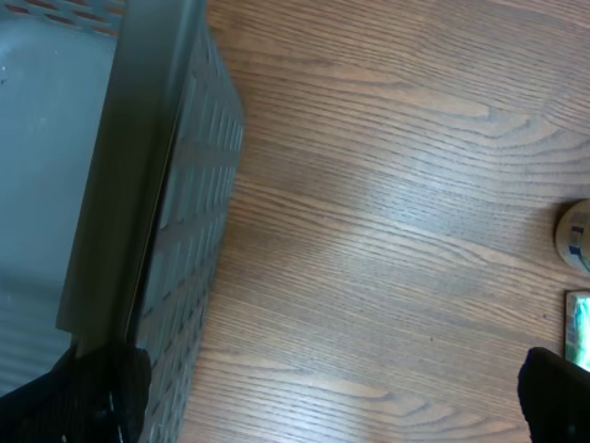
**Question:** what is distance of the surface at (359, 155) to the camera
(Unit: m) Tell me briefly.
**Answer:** The surface at (359, 155) sits 0.363 m from the camera.

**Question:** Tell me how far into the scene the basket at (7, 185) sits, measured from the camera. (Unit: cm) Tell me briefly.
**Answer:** The basket at (7, 185) sits 38.1 cm from the camera.

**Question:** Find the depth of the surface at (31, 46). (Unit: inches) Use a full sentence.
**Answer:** The distance between the lens and the surface at (31, 46) is 14.5 in.

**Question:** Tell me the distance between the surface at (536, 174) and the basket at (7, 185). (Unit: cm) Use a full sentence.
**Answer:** In the real scene, the surface at (536, 174) and the basket at (7, 185) are separated by 48.1 cm, point to point.

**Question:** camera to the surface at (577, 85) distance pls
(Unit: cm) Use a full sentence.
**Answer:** From the viewpoint of this photo, the surface at (577, 85) is 33.7 cm away.

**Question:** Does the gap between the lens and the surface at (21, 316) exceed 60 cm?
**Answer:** no

